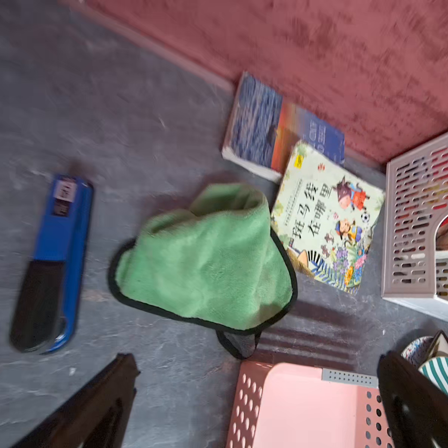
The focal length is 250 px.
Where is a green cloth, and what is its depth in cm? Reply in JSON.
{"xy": [204, 266], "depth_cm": 28.4}
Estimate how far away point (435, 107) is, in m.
0.389
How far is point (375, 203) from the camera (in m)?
0.423
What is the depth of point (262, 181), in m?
0.377
